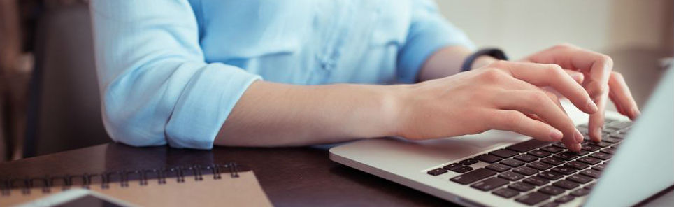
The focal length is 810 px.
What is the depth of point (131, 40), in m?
0.731
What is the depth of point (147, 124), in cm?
71.6
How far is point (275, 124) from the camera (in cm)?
70.5
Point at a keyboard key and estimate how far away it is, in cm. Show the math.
Position in the image: (473, 176)
Endpoints: (449, 180), (496, 172)
Apparent size = √((496 - 449)² + (180 - 172)²) = 48 px
Actual size ≈ 3.4 cm
Distance = focal length · actual size / apparent size = 810 · 3.4 / 48 = 57.4 cm
